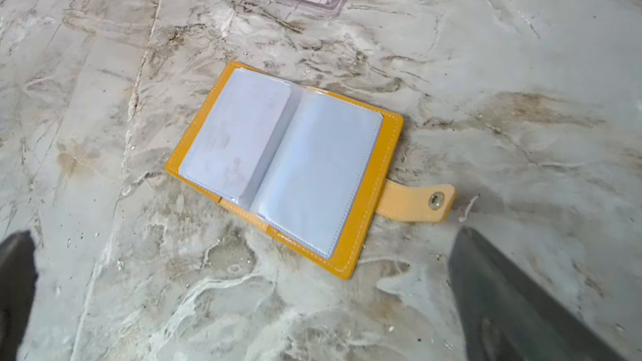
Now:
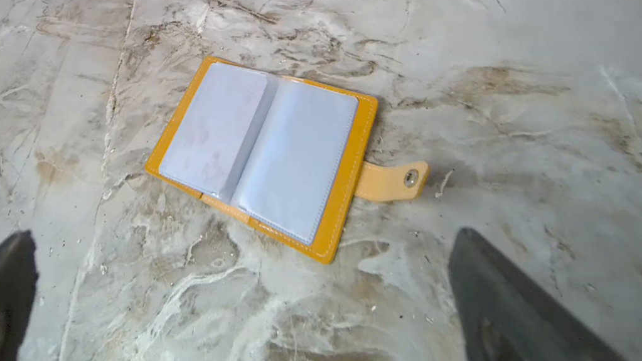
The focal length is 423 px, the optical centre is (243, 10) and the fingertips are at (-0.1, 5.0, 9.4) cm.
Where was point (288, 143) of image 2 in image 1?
[310, 154]
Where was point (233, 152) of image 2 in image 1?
[254, 159]
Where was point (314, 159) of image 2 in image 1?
[335, 172]
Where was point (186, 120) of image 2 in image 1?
[207, 123]
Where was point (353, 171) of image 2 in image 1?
[375, 187]
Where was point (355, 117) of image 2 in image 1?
[379, 134]
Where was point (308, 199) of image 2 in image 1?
[328, 213]
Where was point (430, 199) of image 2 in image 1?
[454, 223]
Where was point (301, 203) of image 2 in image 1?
[321, 215]
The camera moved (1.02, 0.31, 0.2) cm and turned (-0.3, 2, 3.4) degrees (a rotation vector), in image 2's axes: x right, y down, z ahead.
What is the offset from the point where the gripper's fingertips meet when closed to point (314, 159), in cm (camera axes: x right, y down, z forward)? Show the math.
Match in image 1: (335, 172)
Lens distortion: small
Corrected for the turn = (335, 172) rotated by (0.3, -2, -3.4) degrees = (329, 163)
Parallax in x = 329 - 314 = 15 px
Pixels from centre = 329 - 243 = 86 px
Depth = (focal length * move right - pixels from centre * move ahead) / parallax = (423 * 1.02 - 86 * 0.2) / 15 = (431.46 - 17.2) / 15 = 414.26 / 15 = 27.6 cm
Right of the camera ≈ 4.6 cm
Down from the camera ≈ 9.1 cm
From the fingertips = (right, down, depth) - fingertips = (4.6, 9.1, 27.6) - (-0.1, 5.0, 9.4) = (4.7, 4.1, 18.2) cm
Between the fingers? no
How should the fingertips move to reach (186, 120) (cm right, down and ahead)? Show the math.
Match in image 1: (207, 123)
Lens distortion: small
Corrected for the turn = (207, 123) rotated by (0.3, -2, -3.4) degrees = (199, 123)
Parallax in x = 199 - 186 = 13 px
Pixels from centre = 199 - 243 = -44 px
Depth = (focal length * move right - pixels from centre * move ahead) / parallax = (423 * 1.02 - (-44) * 0.2) / 13 = (431.46 - (-8.8)) / 13 = 440.26 / 13 = 33.9 cm
Right of the camera ≈ -4.6 cm
Down from the camera ≈ 8.2 cm
From the fingertips = (right, down, depth) - fingertips = (-4.6, 8.2, 33.9) - (-0.1, 5.0, 9.4) = (-4.5, 3.2, 24.5) cm
Between the fingers? no
